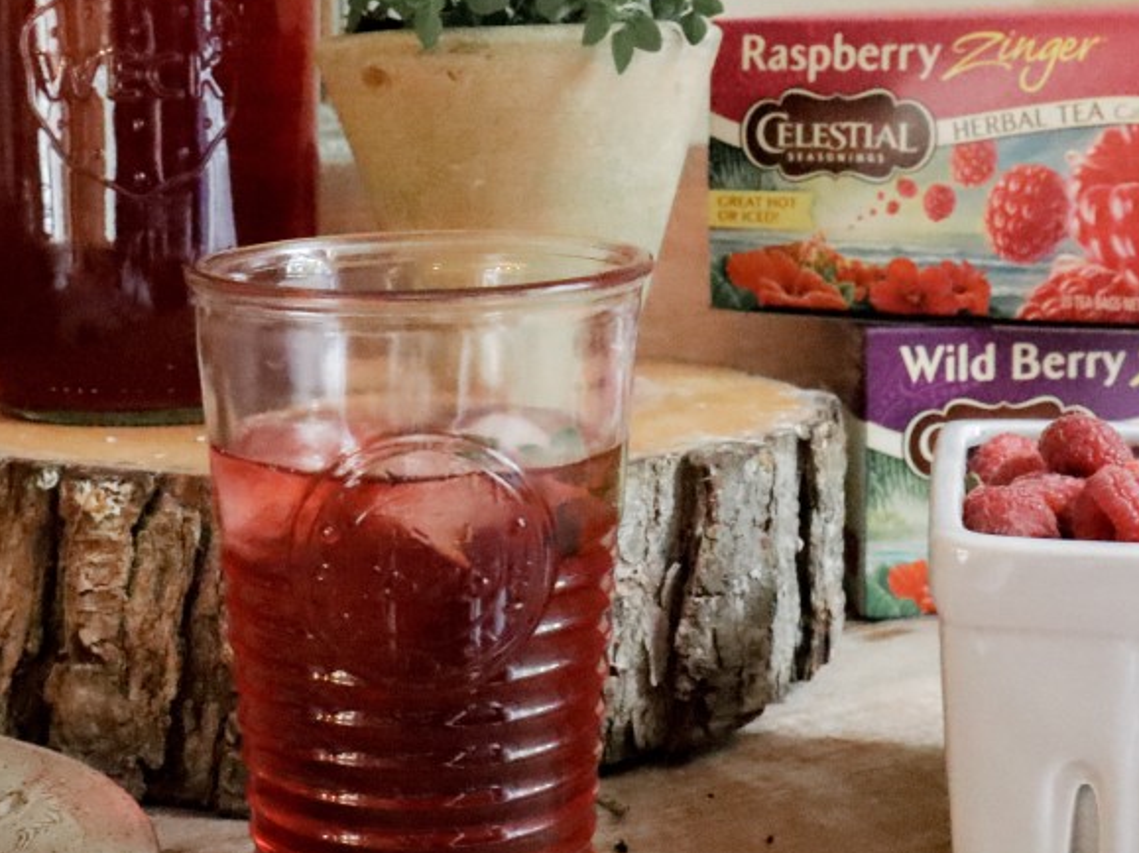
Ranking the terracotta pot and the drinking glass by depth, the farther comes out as the terracotta pot.
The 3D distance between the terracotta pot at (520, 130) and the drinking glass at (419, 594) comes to 16.8 cm.
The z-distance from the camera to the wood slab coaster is 64.7 cm.
